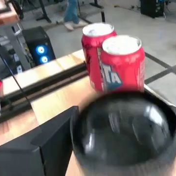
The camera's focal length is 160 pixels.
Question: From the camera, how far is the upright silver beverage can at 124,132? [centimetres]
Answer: 8.2 centimetres

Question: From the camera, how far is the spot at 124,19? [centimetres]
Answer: 316.2 centimetres

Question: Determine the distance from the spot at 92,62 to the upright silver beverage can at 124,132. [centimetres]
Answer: 21.5 centimetres

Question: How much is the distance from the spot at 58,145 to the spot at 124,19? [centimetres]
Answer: 349.1 centimetres

